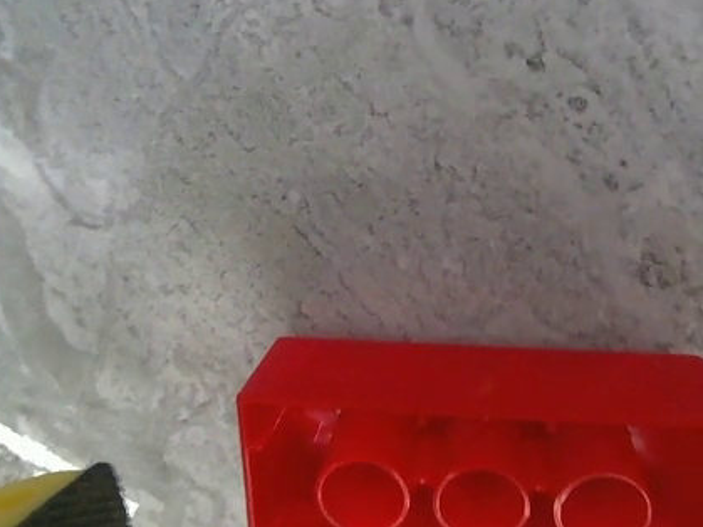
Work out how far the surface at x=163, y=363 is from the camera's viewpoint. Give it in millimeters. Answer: 114 mm
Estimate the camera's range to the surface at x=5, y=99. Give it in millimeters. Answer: 104 mm
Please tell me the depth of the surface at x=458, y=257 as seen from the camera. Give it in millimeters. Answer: 99 mm
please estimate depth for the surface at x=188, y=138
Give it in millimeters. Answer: 101 mm
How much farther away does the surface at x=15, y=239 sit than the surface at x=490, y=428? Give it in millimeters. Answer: 22 mm
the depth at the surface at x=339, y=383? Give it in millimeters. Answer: 93 mm
